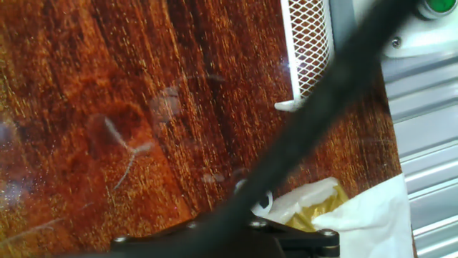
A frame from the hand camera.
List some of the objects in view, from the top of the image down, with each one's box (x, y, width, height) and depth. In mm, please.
- white metal mesh basket: [276, 0, 57, 111]; 228 mm
- white tissue: [312, 174, 102, 84]; 294 mm
- yellow plastic packet: [286, 184, 63, 48]; 260 mm

